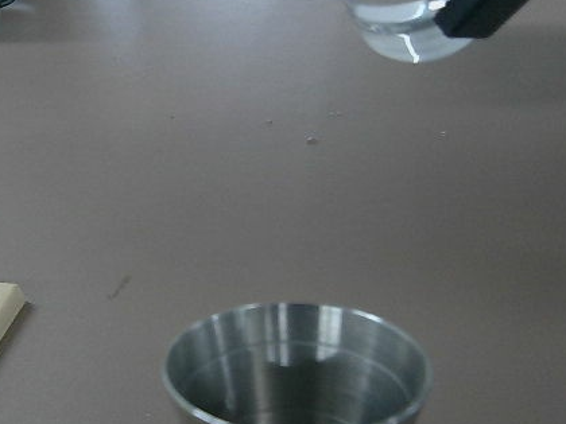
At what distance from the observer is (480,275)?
1.270 ft

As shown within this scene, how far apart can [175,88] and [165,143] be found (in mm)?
103

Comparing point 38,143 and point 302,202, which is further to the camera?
point 38,143

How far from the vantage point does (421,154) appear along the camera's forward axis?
0.492 m

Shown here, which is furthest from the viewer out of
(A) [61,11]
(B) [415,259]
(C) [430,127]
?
(A) [61,11]

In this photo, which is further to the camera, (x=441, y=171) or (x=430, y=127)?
(x=430, y=127)

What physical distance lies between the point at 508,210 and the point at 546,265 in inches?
2.16

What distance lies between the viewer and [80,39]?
74.9 cm

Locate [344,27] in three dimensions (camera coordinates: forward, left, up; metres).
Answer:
(0.691, -0.066, 0.200)

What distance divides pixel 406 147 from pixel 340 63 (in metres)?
0.162

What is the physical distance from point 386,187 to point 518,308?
13.7 centimetres

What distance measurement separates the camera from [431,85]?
1.883 ft

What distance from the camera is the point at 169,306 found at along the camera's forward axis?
0.391 m

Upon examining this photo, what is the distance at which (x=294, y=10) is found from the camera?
2.456 ft

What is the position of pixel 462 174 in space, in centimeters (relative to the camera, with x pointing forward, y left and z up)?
(46.7, -13.0, 2.7)

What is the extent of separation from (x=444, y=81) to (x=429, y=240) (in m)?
0.215

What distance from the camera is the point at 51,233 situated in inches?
18.11

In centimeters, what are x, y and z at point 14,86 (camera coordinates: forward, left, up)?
(66.8, 29.2, 13.6)

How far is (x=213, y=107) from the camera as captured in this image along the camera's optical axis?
586 millimetres

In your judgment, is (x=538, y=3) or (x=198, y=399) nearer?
(x=198, y=399)

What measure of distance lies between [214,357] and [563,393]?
252mm

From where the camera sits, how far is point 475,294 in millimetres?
376

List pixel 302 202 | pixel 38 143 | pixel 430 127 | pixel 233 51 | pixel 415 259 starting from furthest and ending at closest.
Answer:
pixel 233 51 → pixel 38 143 → pixel 430 127 → pixel 302 202 → pixel 415 259
